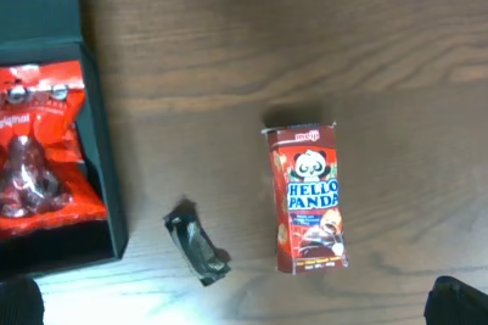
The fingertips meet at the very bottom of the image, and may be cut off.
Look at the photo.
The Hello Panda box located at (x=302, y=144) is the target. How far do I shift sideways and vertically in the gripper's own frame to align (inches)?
2.6 in to the right, then 2.7 in down
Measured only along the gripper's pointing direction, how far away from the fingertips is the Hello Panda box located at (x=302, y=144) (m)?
0.280 m
